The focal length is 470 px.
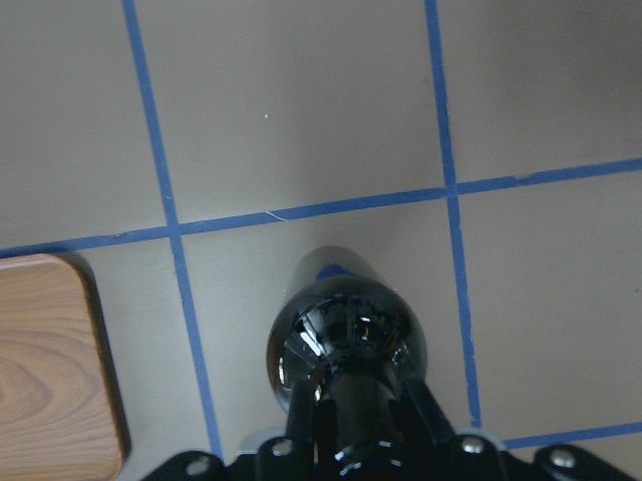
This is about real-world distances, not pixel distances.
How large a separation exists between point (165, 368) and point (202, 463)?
34.5cm

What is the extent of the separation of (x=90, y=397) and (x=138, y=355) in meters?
0.060

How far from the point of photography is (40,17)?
380mm

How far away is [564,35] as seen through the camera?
381mm

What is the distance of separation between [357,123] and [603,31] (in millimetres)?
213

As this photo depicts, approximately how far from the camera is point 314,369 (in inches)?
7.44

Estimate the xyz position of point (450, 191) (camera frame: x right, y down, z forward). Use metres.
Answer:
(0.104, -0.041, 0.401)

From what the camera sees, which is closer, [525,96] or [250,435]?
[525,96]

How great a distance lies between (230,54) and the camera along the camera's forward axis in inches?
15.13

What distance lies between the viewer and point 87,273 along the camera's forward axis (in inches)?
16.30

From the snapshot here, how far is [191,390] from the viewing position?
1.411ft

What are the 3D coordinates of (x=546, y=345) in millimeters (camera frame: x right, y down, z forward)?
(195, 95, 421)

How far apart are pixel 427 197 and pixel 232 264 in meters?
0.179

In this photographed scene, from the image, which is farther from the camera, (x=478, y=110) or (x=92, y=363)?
(x=92, y=363)

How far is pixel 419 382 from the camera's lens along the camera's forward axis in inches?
5.92

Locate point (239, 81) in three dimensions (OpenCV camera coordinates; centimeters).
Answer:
(-7.4, -13.1, 38.8)

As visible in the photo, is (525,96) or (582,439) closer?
(525,96)

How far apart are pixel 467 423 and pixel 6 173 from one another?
0.465m

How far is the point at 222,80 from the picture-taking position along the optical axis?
0.388 meters

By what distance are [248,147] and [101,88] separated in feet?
0.427

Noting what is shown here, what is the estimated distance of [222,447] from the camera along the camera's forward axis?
43.8 centimetres
